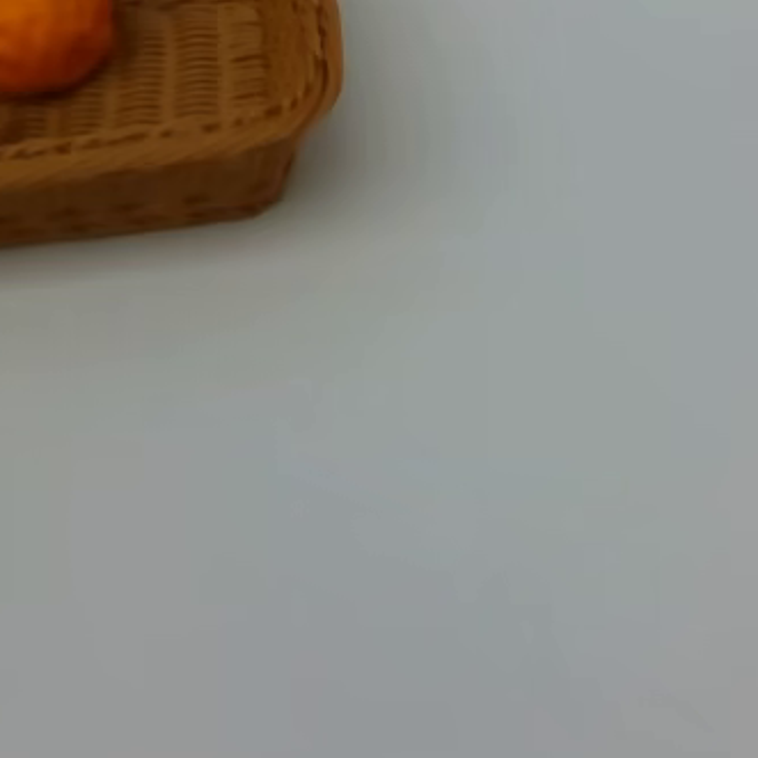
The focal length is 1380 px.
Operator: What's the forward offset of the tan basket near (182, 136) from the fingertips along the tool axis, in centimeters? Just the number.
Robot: 37.0
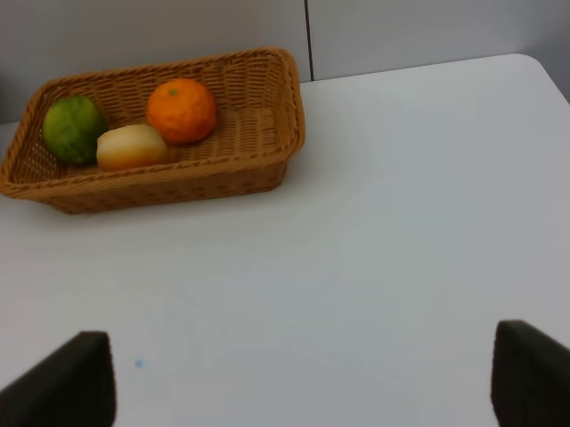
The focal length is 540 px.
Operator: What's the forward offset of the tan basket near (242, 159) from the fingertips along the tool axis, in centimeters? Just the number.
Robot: 37.0
